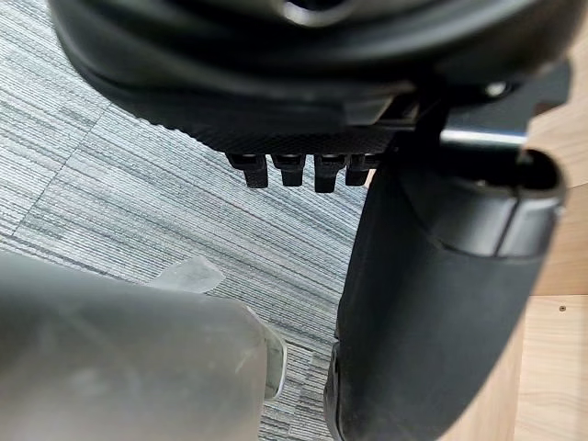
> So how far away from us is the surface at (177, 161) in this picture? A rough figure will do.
0.45m
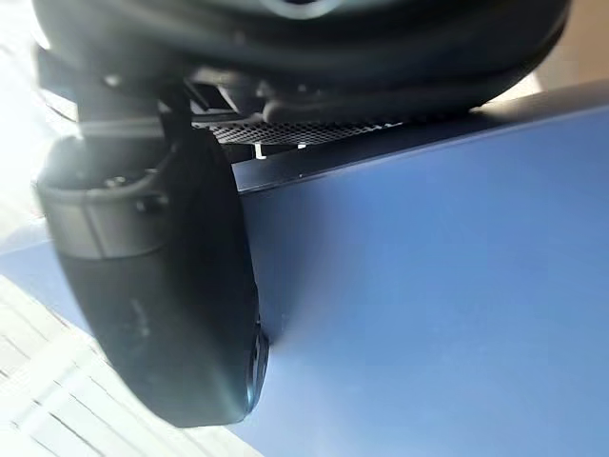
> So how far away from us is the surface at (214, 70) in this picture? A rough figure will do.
0.05m
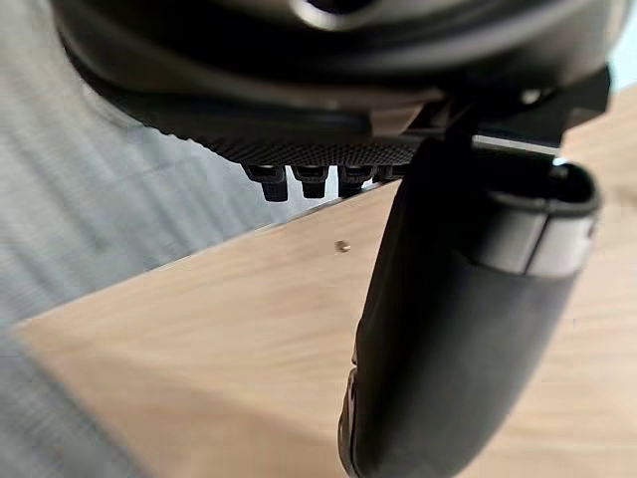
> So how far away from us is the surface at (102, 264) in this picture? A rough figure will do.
0.61m
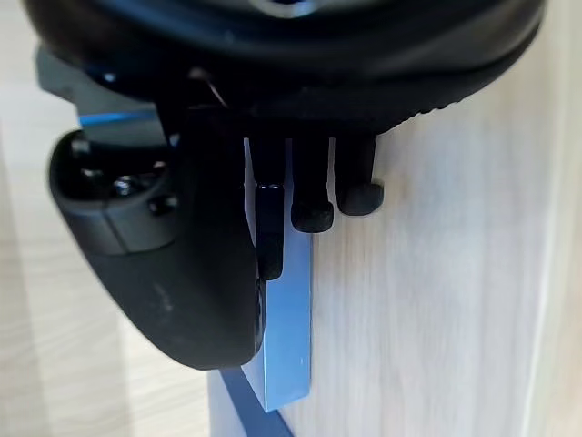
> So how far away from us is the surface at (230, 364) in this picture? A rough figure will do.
0.08m
